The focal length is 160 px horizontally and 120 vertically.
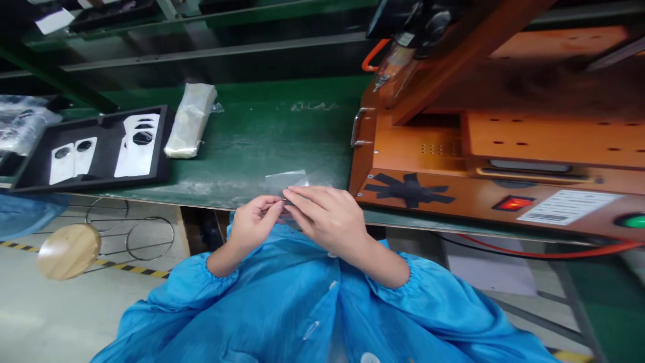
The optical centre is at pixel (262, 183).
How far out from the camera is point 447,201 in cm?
24.2

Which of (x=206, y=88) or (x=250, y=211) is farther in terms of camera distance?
(x=206, y=88)

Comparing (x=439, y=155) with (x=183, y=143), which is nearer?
(x=439, y=155)

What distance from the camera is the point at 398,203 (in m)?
0.263

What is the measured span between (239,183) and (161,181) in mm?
213

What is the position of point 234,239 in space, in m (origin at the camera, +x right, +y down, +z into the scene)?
(-0.044, 0.115, 0.250)

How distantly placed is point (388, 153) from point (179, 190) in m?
0.428

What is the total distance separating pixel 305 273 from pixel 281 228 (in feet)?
0.572

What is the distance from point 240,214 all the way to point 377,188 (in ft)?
0.730

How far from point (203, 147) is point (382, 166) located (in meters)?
0.393

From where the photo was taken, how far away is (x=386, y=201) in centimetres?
26.5

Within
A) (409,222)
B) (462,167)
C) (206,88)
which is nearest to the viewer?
(462,167)

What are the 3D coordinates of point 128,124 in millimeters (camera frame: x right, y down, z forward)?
(-360, -212, 432)

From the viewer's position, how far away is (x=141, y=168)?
385mm

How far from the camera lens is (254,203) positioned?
25.8cm

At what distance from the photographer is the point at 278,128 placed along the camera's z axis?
408 mm

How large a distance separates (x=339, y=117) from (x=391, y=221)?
323 millimetres

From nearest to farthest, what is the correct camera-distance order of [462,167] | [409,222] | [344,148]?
[462,167], [409,222], [344,148]

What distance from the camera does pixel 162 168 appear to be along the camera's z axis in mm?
421

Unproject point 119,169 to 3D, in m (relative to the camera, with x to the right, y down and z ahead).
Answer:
(-0.370, -0.048, 0.416)

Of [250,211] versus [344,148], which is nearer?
[250,211]

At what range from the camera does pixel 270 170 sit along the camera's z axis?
373mm

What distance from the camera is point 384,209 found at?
1.085 ft
